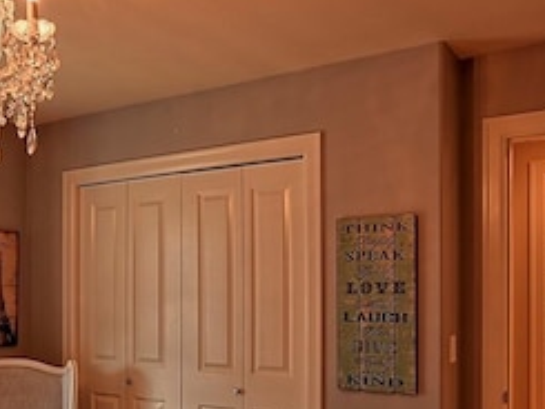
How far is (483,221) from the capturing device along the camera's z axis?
10.8 ft

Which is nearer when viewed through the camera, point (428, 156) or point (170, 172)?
point (428, 156)

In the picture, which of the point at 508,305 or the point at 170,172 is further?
the point at 170,172

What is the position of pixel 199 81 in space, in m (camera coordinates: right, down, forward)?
(-0.39, -0.61, 3.67)

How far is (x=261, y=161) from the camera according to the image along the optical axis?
3.61 meters

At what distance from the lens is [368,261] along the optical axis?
3.25 meters

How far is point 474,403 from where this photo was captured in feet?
10.6

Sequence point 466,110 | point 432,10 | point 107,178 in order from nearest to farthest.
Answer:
point 432,10
point 466,110
point 107,178

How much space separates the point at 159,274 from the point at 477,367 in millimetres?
1694

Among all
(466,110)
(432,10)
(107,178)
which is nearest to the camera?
(432,10)

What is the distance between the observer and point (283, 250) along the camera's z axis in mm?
3520

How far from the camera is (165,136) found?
3907mm

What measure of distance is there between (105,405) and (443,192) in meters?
2.24

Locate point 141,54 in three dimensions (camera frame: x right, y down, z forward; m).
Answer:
(-0.60, -0.67, 3.25)

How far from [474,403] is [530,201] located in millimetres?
1584

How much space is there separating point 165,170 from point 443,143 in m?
1.47

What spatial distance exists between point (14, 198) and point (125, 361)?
1.27m

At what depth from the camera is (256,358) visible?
138 inches

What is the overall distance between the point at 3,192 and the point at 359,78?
2.23 m

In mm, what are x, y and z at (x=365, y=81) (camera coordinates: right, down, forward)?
(400, -539, 3388)

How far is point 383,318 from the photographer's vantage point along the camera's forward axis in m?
3.18

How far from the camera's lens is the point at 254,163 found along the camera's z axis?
3.63 metres
